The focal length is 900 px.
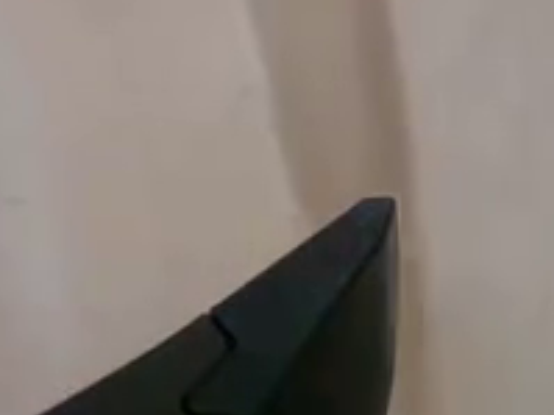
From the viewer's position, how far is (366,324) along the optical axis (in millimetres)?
90

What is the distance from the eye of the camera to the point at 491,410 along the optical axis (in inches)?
7.54

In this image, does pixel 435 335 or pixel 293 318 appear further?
pixel 435 335

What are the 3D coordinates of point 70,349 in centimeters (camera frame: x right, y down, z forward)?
(-4.0, 2.8, 20.1)

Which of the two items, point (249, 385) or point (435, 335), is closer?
point (249, 385)

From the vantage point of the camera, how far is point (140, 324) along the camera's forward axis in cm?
20.1

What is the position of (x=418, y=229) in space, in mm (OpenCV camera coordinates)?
(31, 5, 198)

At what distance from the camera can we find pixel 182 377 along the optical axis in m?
0.07

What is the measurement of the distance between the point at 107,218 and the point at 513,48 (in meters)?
0.10

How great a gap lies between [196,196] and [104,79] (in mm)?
33

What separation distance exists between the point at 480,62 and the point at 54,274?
0.10 meters

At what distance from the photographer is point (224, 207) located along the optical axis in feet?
0.66

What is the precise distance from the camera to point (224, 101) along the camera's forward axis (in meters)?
0.20

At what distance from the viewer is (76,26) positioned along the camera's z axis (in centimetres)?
21.0

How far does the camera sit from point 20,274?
20.4 cm

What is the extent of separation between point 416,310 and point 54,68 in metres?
0.10

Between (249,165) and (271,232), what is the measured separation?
0.050 feet

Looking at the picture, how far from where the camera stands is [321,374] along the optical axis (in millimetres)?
76

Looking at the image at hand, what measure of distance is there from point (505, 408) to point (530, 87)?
0.232 feet

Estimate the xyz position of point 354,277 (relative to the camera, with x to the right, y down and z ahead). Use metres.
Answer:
(0.008, 0.006, 0.086)
